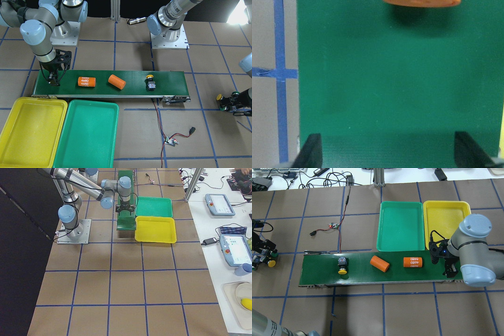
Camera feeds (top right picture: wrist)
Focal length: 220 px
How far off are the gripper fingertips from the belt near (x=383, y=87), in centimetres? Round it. 4 cm from the fingertips.
